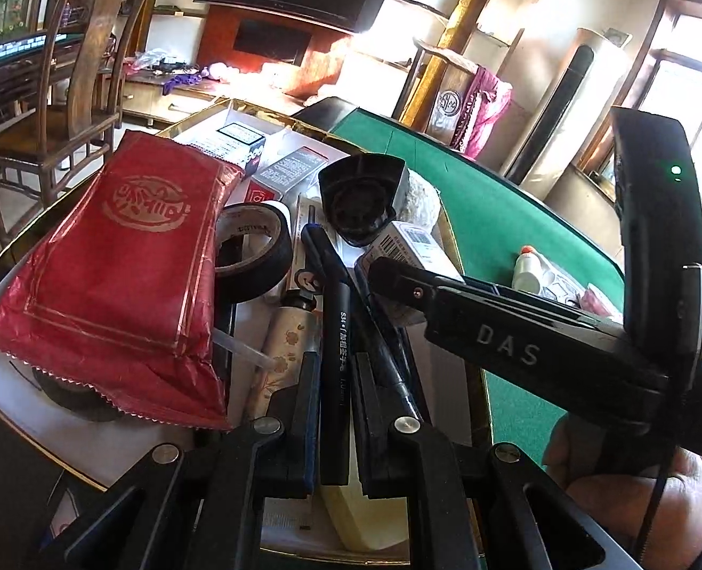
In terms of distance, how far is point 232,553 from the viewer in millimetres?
39

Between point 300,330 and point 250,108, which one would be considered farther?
point 250,108

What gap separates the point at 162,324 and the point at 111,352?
0.066ft

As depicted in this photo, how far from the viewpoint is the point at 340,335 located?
12.9 centimetres

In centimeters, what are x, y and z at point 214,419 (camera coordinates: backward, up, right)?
(-9.1, -4.2, -4.2)

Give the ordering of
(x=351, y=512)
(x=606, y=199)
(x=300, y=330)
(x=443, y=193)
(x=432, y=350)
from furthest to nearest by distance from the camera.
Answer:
(x=606, y=199) → (x=443, y=193) → (x=432, y=350) → (x=300, y=330) → (x=351, y=512)

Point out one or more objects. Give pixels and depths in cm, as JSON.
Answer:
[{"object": "black marker", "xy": [335, 359], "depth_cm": 12.0}]

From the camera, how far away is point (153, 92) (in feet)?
5.283

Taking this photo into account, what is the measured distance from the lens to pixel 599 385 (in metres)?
0.064

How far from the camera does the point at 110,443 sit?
9.1cm

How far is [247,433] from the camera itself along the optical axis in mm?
73

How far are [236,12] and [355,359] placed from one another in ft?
8.237

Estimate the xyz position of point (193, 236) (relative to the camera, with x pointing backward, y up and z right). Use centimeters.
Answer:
(-11.8, 1.9, -6.2)

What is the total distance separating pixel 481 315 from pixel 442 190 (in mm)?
406

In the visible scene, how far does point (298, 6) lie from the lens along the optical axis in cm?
149.1

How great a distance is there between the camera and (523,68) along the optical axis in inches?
61.69

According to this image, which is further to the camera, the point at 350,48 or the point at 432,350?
the point at 350,48

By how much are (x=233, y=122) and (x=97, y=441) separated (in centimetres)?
27.1
